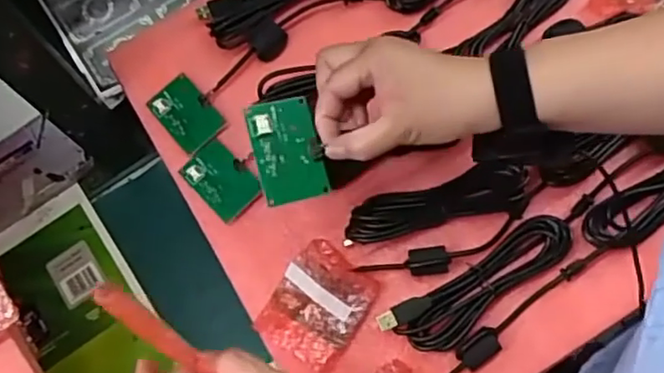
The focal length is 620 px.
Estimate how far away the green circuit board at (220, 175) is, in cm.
52.6
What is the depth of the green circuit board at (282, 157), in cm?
41.1
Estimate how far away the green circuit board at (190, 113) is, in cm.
54.6
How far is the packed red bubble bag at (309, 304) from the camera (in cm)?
47.3
